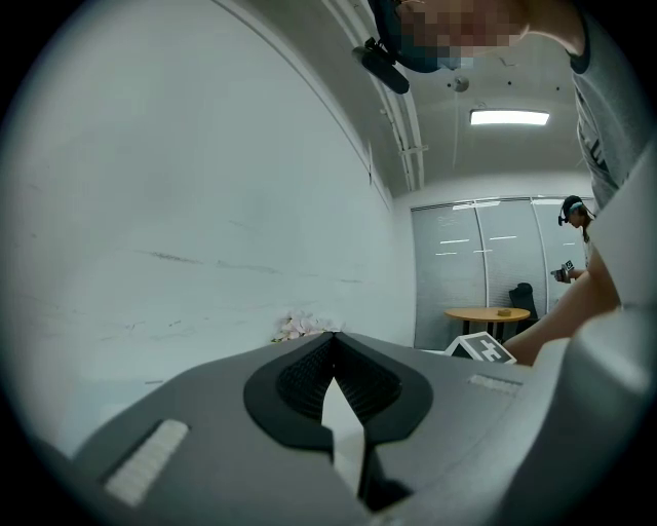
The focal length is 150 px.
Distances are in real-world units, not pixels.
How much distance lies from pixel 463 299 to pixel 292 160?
258.5 centimetres

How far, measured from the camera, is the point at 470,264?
178.6 cm

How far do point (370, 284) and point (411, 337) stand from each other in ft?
5.354

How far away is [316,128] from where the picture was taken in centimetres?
64.5

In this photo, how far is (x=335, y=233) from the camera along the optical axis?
0.759 meters

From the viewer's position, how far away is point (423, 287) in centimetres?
210.7

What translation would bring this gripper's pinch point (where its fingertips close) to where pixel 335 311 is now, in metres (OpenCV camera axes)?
(0.018, 0.190, 0.606)

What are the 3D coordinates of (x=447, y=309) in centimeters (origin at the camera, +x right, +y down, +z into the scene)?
(170.2, 71.3, 188.8)

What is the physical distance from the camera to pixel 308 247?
1.920 ft

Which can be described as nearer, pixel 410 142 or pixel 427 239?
pixel 410 142

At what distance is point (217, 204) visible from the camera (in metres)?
0.306

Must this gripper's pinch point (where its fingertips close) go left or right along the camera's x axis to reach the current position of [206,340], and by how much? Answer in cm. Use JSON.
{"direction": "left", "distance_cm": 27.5}

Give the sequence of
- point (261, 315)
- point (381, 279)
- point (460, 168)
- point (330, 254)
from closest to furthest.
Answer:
point (261, 315) < point (330, 254) < point (381, 279) < point (460, 168)

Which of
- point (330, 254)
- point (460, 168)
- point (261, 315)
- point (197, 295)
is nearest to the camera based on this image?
point (197, 295)

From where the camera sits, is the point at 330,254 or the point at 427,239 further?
the point at 427,239

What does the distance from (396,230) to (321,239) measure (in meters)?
2.075

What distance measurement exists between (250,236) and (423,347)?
2.672m

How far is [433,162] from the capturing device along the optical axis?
83.51 inches

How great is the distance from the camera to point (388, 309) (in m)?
1.578

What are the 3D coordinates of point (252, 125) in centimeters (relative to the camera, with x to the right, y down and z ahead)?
(-24.2, -42.0, 36.2)

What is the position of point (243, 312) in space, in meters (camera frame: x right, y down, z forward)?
(-0.217, 0.132, 0.352)

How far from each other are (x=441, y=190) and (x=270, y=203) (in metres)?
2.728

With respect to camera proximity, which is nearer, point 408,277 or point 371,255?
point 371,255

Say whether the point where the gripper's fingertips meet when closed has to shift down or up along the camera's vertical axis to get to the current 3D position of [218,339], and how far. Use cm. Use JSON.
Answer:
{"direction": "down", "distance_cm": 12.5}

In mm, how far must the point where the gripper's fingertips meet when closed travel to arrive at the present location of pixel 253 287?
344

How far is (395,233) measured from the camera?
2.288 meters

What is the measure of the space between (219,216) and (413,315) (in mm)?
2511
